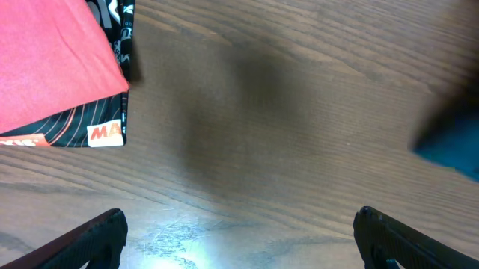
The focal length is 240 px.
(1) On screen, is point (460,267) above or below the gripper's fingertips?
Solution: Below.
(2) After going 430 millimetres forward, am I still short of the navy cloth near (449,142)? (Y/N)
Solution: N.
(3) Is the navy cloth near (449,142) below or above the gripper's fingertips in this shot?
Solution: Above.
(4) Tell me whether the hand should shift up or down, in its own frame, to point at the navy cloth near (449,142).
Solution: down
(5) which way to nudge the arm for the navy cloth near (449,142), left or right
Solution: right
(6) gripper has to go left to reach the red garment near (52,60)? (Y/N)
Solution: Y.
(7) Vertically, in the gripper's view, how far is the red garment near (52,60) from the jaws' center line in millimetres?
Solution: 42 up
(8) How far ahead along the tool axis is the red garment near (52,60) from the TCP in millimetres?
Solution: 118
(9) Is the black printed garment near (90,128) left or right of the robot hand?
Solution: left
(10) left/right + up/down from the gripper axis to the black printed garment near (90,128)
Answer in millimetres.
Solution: 142 left and 23 down
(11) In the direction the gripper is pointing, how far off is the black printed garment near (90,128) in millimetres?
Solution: 138
